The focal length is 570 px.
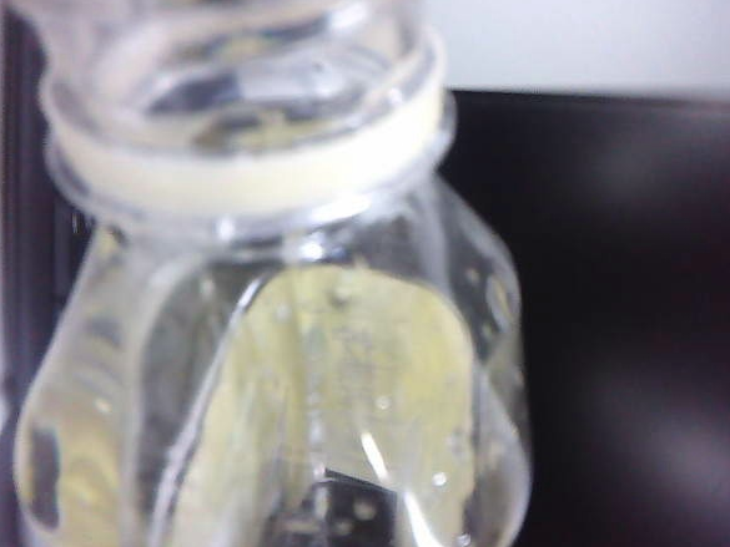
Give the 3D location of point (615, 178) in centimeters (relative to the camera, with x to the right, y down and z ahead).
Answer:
(8.9, -3.4, 20.0)

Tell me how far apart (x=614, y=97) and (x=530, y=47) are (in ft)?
0.471

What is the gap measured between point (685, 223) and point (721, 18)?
18.8cm

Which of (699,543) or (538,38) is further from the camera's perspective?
(538,38)

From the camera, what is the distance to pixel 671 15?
312mm

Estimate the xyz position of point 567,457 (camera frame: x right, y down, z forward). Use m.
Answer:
(0.074, 0.067, 0.206)

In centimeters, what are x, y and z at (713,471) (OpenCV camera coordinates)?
(12.1, 6.9, 19.5)

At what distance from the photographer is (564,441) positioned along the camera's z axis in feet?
0.678

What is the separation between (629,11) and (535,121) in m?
0.162

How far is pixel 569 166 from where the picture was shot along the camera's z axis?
0.205 meters

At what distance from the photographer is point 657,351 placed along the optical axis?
0.648 ft

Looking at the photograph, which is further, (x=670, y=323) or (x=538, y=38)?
(x=538, y=38)

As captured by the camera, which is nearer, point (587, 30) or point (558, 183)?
point (558, 183)

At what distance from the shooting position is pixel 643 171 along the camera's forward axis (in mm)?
197

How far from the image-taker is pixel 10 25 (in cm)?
21.2

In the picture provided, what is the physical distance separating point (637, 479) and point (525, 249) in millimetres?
90

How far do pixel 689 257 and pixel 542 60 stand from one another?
0.177 m

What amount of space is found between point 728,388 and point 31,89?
26.8 cm

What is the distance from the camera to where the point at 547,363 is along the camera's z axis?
0.681 feet

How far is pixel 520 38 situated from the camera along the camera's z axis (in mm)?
327

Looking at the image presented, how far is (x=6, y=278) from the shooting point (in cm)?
21.9
